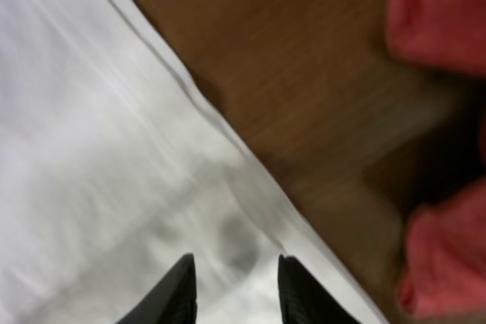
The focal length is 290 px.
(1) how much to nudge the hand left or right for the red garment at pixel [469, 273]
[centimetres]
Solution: 9.2 centimetres to the right
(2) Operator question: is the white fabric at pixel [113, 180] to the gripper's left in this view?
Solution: Yes
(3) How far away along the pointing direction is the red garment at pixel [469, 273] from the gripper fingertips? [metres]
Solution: About 0.017 metres
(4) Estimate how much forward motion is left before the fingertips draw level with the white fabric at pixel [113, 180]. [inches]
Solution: About 1.8 inches
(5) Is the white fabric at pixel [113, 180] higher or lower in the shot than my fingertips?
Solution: Higher
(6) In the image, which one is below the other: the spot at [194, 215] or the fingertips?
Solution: The fingertips
